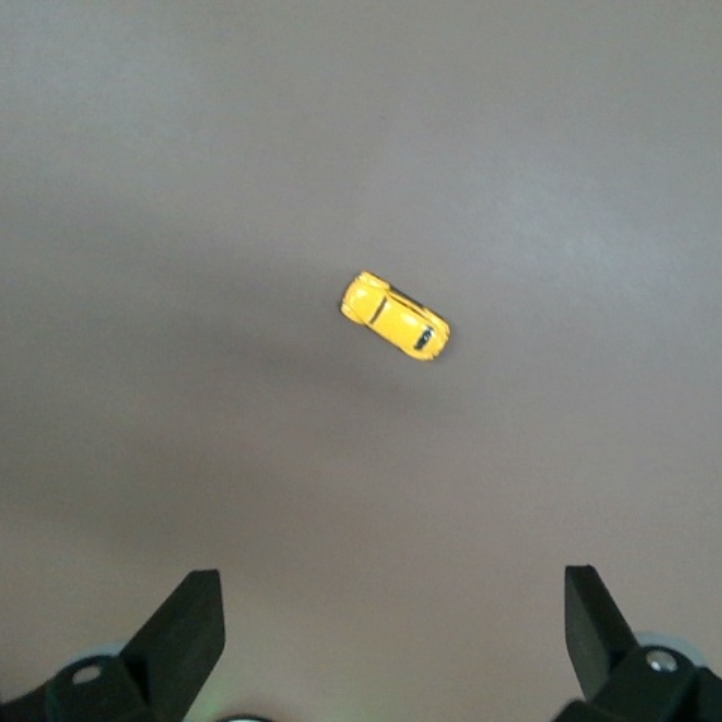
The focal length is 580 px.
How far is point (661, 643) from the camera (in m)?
0.62
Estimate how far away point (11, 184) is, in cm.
57.6
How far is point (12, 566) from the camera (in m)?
0.65
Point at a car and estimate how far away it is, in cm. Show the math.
Pixel: (394, 316)
Edge pixels: (348, 288), (444, 347)
Size in pixels = √((444 - 348)² + (347 - 288)²) = 113 px
True size ≈ 10.5 cm
Distance from the camera = focal length × true size / size in pixels = 580 × 10.5 / 113 = 53.9 cm
